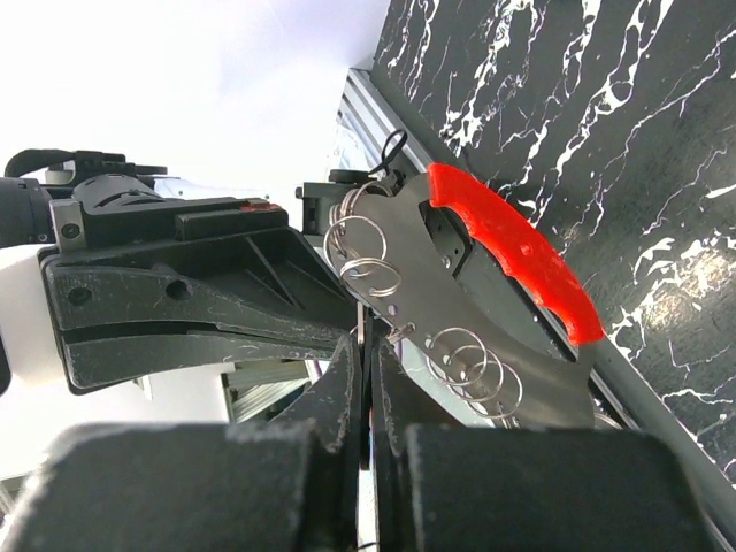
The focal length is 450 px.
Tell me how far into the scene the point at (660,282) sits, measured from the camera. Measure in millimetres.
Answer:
302
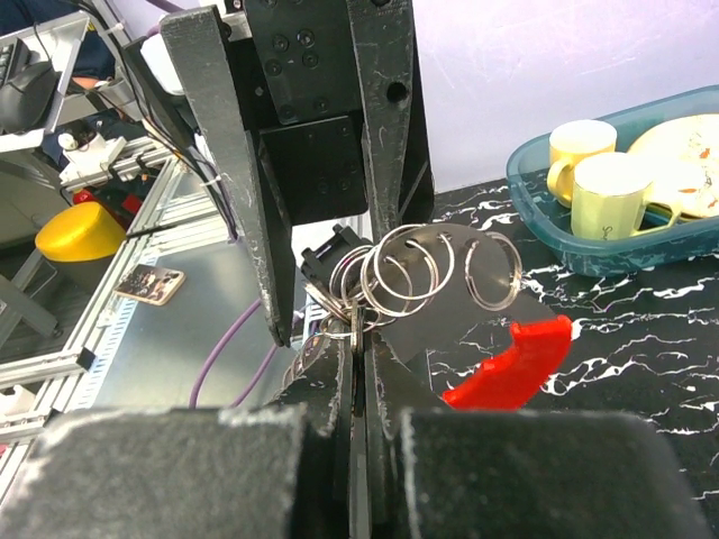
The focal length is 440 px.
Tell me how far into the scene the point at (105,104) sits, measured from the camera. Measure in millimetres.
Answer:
682
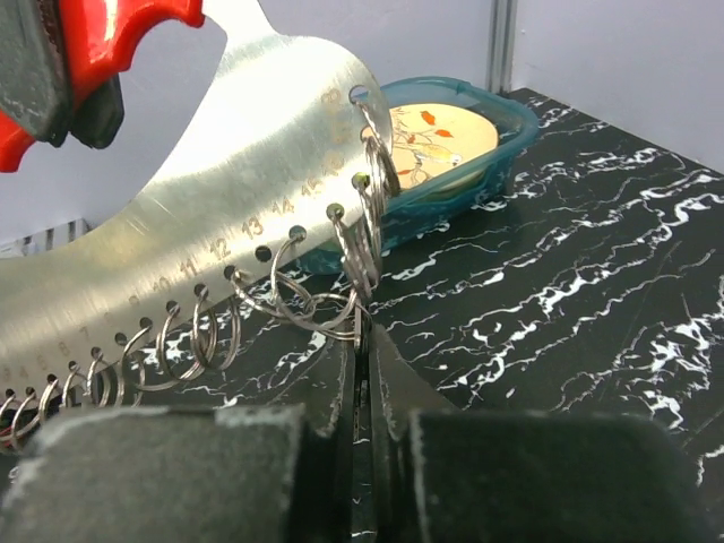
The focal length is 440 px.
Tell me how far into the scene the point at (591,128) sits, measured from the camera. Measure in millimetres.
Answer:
648
